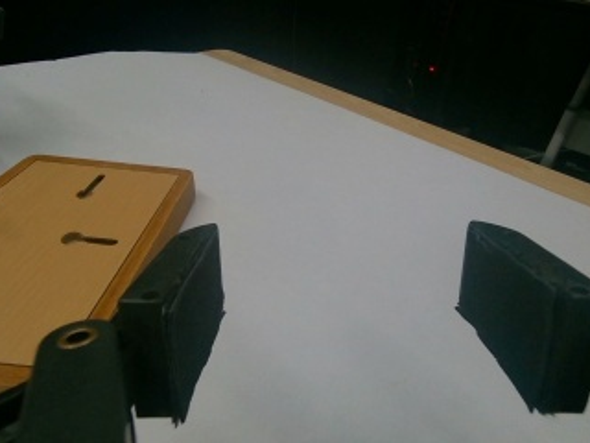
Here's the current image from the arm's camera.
Operator: How far is the spot at pixel 194,421 to the board at 37,250?
Robot: 125 millimetres
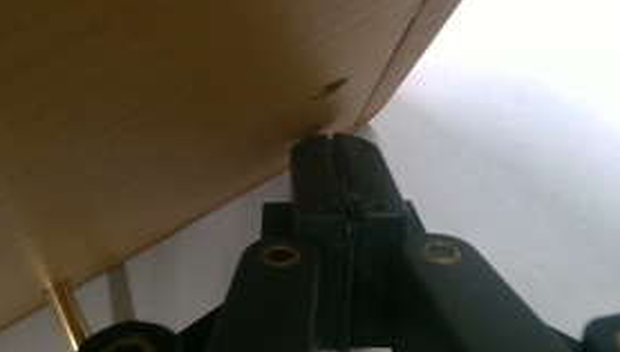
Operator: How far is the thin brass peg at 70,315 to the spot at pixel 471,180?
Robot: 95 millimetres
